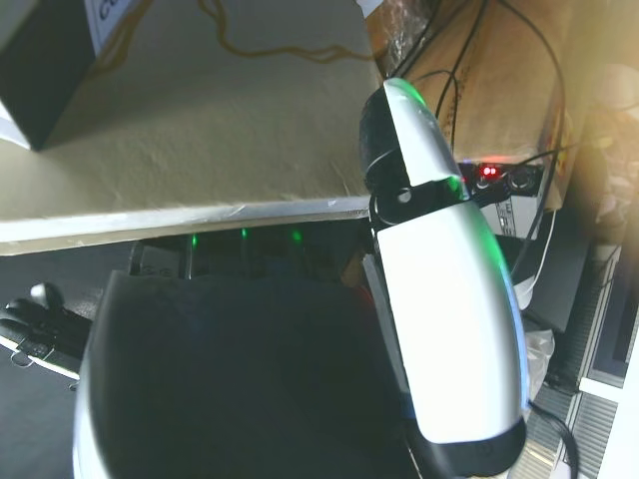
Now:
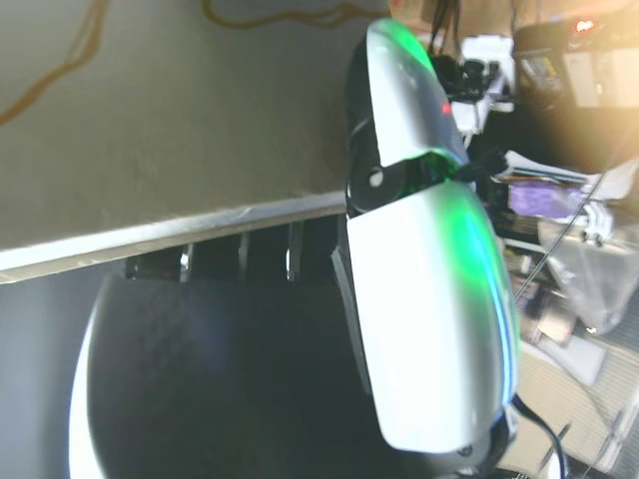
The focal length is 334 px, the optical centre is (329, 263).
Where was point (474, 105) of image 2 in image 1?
hidden
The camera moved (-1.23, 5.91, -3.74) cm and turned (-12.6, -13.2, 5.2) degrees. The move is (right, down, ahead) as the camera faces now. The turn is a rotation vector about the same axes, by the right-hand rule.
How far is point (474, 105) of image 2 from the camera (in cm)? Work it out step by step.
Match in image 1: hidden, so can't triangulate
Depth ≈ 75.8 cm
